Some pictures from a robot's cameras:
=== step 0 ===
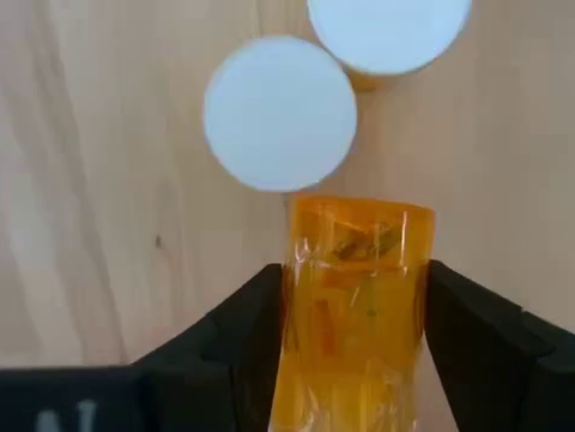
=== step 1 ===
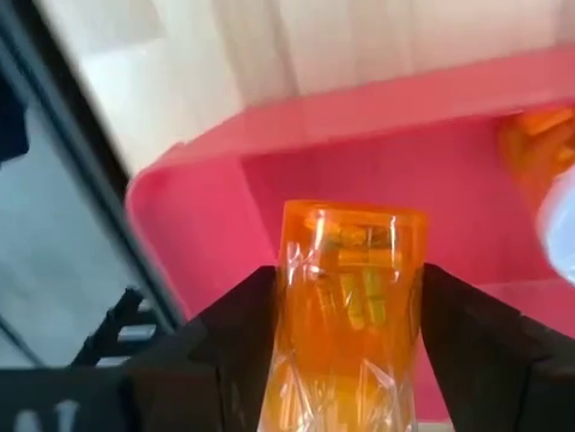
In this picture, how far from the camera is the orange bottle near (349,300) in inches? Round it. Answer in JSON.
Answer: {"answer_in": 4}
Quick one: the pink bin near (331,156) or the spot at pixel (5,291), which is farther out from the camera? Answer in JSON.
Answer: {"answer": "spot at pixel (5,291)"}
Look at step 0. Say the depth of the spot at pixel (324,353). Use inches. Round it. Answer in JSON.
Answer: {"answer_in": 4}
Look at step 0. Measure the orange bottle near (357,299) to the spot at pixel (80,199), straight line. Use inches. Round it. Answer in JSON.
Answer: {"answer_in": 6}
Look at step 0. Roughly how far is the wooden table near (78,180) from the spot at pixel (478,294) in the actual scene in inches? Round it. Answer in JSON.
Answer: {"answer_in": 7}
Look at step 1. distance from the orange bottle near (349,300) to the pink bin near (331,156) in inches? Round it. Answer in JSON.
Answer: {"answer_in": 3}
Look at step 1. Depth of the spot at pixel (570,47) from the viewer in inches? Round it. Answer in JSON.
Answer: {"answer_in": 5}
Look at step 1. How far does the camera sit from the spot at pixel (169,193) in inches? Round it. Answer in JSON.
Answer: {"answer_in": 5}
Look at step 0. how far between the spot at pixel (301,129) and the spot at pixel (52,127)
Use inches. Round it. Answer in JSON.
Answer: {"answer_in": 5}
